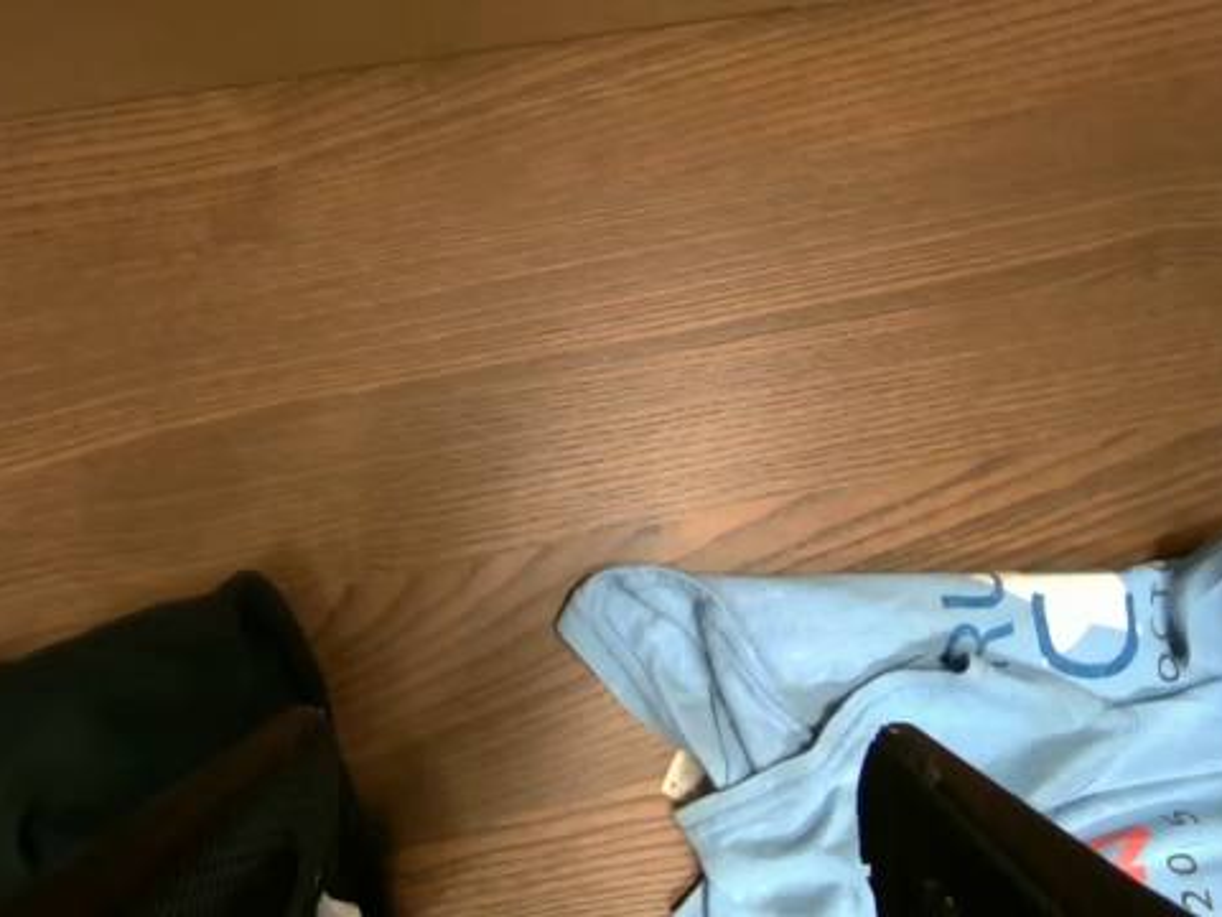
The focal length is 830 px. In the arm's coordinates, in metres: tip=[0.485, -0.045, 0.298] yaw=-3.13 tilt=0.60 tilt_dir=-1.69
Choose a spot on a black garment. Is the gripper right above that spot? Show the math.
Black garment: pixel (11, 755)
Going straight down, the gripper lands at: (543, 620)
Offset right in the picture ≈ -0.173 m
Offset up in the picture ≈ -0.039 m
Picture right, in the arm's axes = (cos(yaw), sin(yaw)) = (cos(-3.13), sin(-3.13)) = (-1.000, -0.012)
Picture up, in the arm's axes = (-sin(yaw), cos(yaw)) = (0.012, -1.000)
Move = offset right × picture right + offset up × picture up = -0.173 × (-1.000, -0.012) + (-0.039) × (0.012, -1.000) = (0.173, 0.041) m
Target = tip + move = (0.485, -0.045) + (0.173, 0.041) = (0.658, -0.004) m
Length of the move = √(0.173² + 0.041²) = 0.178 m
Lined up (within 0.02 m)? 0.178 ≥ 0.02, so no
